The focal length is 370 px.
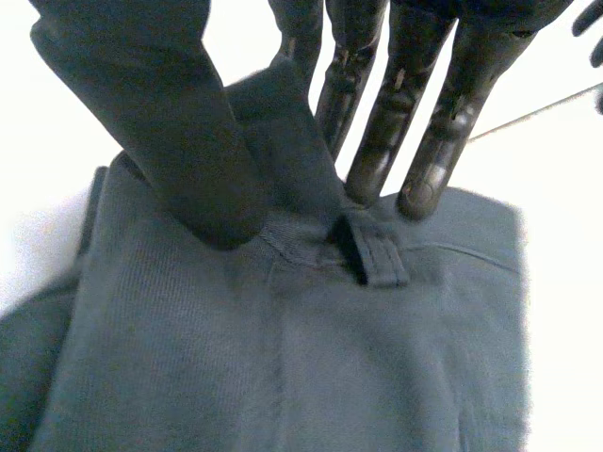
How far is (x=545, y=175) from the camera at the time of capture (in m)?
0.680

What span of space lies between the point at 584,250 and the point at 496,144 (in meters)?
0.290

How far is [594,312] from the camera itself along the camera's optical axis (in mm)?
528

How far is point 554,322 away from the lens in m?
0.552

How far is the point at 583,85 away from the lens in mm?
713

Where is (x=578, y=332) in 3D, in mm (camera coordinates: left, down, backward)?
(-402, 158, -528)

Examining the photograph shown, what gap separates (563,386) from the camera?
508mm

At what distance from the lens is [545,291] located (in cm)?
58.0

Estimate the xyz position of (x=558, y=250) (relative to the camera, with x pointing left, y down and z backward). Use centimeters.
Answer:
(-42.4, 4.6, -59.9)

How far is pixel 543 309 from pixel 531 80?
43.5 centimetres

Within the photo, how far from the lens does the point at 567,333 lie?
53.4cm

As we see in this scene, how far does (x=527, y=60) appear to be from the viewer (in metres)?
0.676

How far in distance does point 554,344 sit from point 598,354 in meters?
0.050

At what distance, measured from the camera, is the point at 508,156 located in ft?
2.444

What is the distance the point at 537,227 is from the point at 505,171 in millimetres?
142

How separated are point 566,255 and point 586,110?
0.311m

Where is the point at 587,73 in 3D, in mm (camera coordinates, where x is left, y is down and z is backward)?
(-546, -281, -694)
